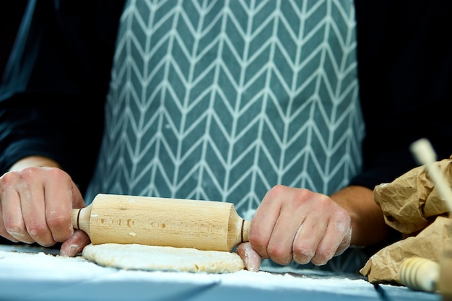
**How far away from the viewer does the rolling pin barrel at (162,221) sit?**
37.7 in

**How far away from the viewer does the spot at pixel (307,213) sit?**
38.0 in

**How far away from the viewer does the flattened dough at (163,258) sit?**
35.5 in

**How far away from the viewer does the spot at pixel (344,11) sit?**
50.5 in

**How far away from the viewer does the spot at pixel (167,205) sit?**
37.9 in

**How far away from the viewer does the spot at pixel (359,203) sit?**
43.8 in

